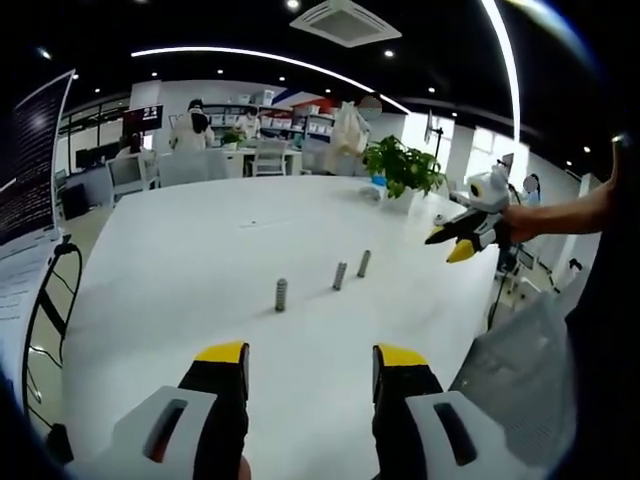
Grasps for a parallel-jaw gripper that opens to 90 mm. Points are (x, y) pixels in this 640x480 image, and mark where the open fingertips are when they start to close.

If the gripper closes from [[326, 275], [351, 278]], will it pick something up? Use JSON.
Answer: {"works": true}

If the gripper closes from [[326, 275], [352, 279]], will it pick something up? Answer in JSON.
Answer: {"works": true}

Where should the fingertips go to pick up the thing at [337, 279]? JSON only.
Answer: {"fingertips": [[324, 277], [353, 277]]}

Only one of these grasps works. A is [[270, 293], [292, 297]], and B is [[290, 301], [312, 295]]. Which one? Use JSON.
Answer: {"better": "A", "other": "finger_hits_object"}

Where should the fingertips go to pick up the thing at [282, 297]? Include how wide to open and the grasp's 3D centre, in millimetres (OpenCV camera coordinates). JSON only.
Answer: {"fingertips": [[263, 298], [298, 295]], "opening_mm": 54, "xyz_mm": [-49, 71, 304]}

